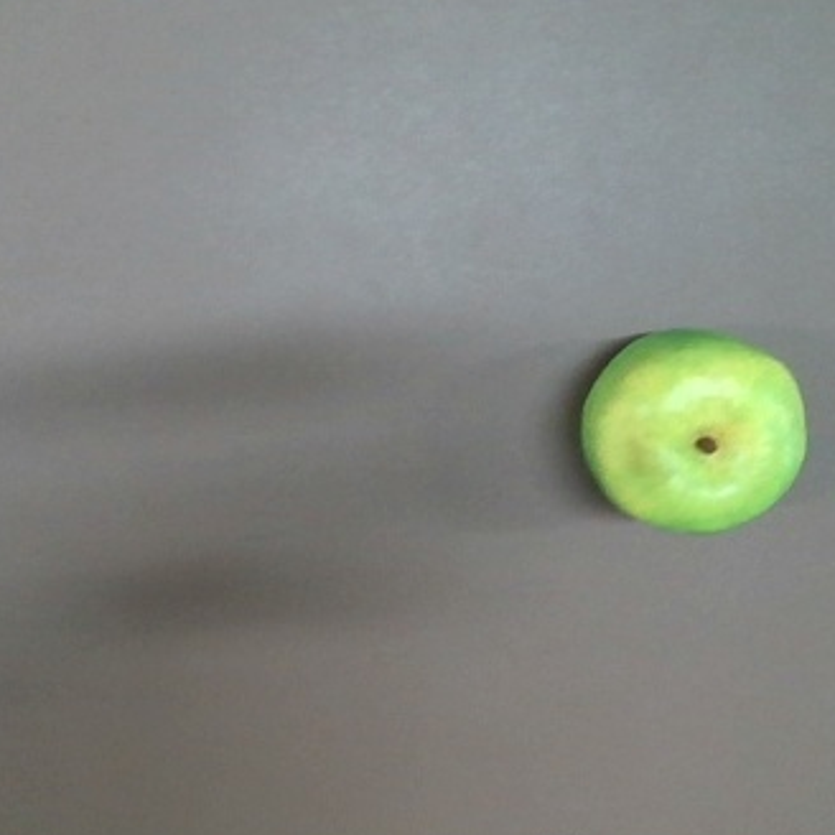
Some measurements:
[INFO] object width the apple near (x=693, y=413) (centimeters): 8.1
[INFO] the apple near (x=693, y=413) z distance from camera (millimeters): 363
